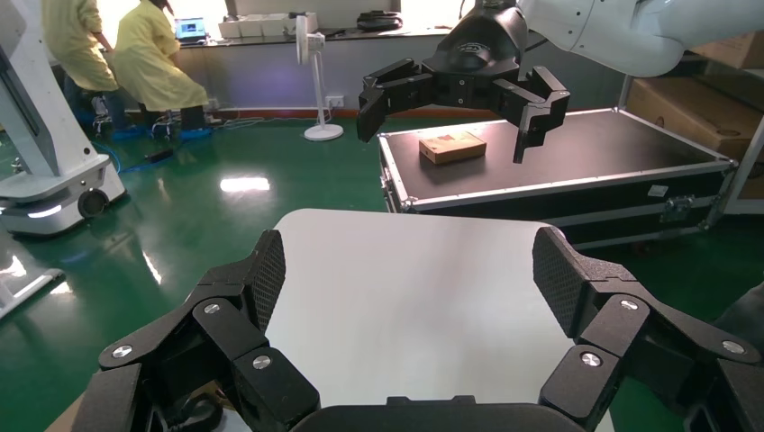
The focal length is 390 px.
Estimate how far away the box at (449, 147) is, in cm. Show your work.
Real size ≈ 28.2 cm
Edges: (421, 152), (485, 142)
Size in the image = √((485 − 421)² + (152 − 142)²) = 65 px
Depth = focal length × real size / size in the image = 390 × 28.2 / 65 = 169.2 cm
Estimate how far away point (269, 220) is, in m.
2.428
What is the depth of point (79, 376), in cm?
150.4
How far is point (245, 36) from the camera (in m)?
3.604
